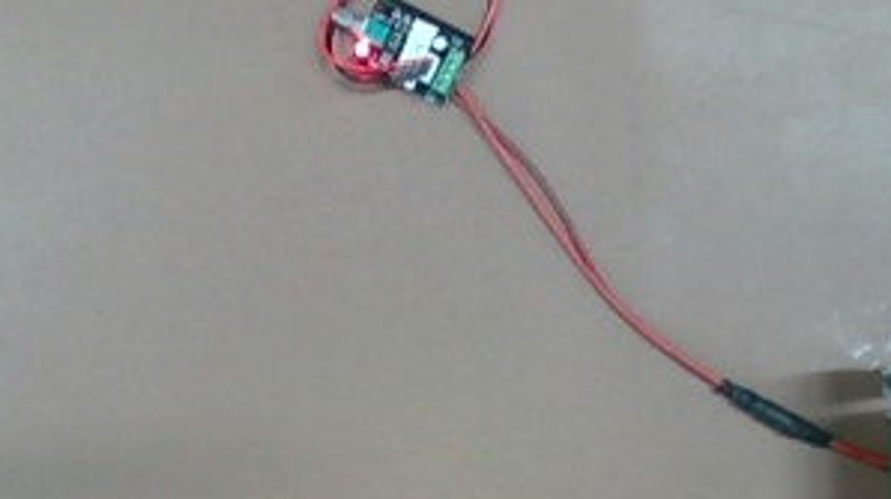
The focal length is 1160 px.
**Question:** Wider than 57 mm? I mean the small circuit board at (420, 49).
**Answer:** no

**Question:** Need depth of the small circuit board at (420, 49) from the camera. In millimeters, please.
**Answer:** Close to 538 mm.

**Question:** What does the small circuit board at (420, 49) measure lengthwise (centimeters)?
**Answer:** 5.2 cm end to end.

